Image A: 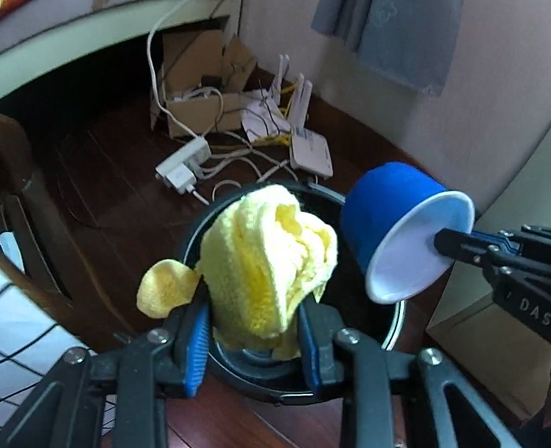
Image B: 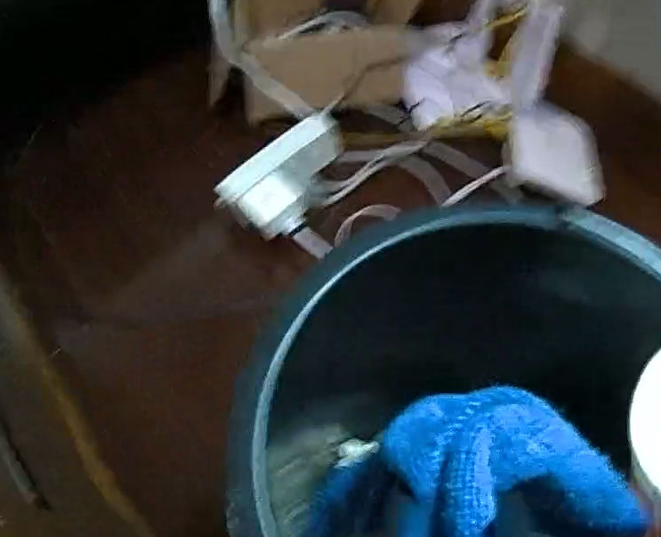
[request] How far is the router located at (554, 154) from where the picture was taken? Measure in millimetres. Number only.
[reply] 589
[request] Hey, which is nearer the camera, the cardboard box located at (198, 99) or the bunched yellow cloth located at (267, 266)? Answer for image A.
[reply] bunched yellow cloth
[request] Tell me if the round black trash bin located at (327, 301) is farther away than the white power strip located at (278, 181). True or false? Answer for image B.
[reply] False.
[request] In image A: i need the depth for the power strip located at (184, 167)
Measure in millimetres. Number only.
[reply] 581
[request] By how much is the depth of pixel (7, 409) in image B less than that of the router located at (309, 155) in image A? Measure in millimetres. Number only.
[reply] 312
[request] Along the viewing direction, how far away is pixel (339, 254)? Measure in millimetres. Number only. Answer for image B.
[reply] 245
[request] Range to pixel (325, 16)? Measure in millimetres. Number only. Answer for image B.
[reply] 747
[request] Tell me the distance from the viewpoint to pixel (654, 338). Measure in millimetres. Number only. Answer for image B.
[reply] 247
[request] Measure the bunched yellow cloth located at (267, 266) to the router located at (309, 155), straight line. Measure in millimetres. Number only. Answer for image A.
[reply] 628
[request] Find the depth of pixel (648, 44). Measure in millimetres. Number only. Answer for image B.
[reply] 590
